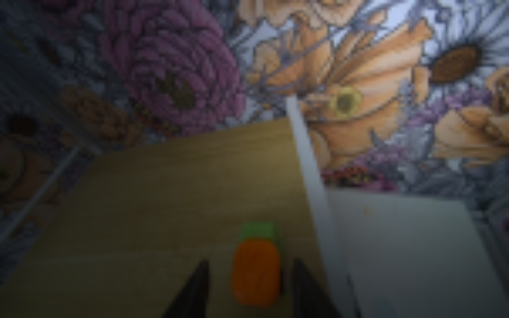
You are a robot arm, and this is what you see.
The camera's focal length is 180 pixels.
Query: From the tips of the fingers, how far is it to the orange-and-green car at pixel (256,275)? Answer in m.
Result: Around 0.007 meters.
